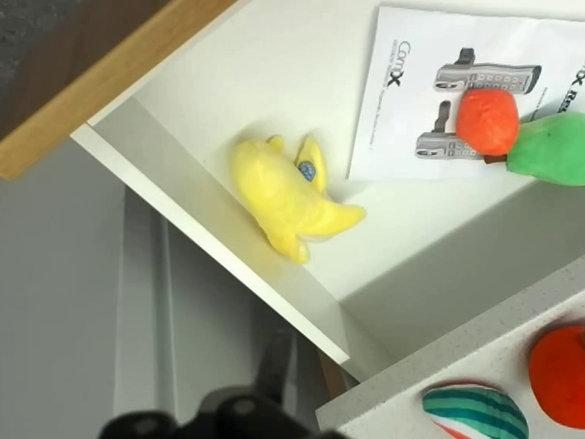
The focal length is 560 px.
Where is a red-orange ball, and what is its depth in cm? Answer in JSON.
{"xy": [488, 121], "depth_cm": 47.4}
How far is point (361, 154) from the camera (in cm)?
50.1
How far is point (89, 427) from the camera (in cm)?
41.9
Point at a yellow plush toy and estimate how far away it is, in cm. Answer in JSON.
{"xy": [280, 185], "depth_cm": 45.7}
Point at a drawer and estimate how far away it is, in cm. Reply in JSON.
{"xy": [477, 261], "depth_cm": 60.4}
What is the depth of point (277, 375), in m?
0.130
